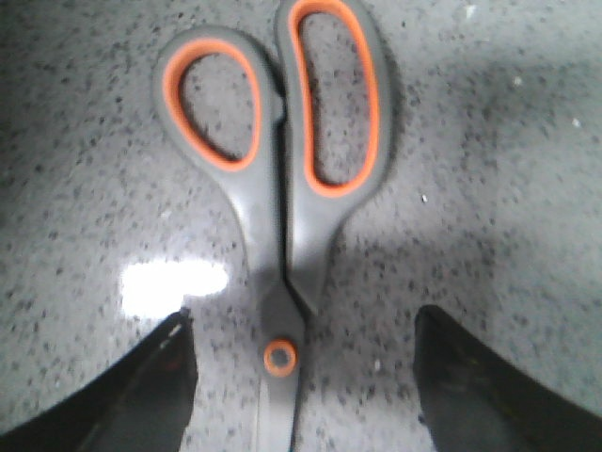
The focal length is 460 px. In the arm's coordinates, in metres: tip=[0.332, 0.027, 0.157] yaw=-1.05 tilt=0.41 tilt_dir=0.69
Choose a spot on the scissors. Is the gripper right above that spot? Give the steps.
Scissors: at (289, 239)
Spot straight below the gripper: (314, 315)
Gap right in the image ≈ -0.008 m
Gap up in the image ≈ 0.025 m
Image right, in the arm's axes = (cos(yaw), sin(yaw)) = (cos(-1.05), sin(-1.05)) = (0.498, -0.867)
Image up, in the arm's axes = (-sin(yaw), cos(yaw)) = (0.867, 0.498)
Move = gap right · image right + gap up · image up = -0.008 · (0.498, -0.867) + 0.025 · (0.867, 0.498) = (0.018, 0.019) m
Goal = tip + move = (0.332, 0.027) + (0.018, 0.019) = (0.350, 0.046) m
Length of the move = √(0.018² + 0.019²) = 0.026 m
Lined up (within 0.02 m)? 0.026 ≥ 0.02, so no
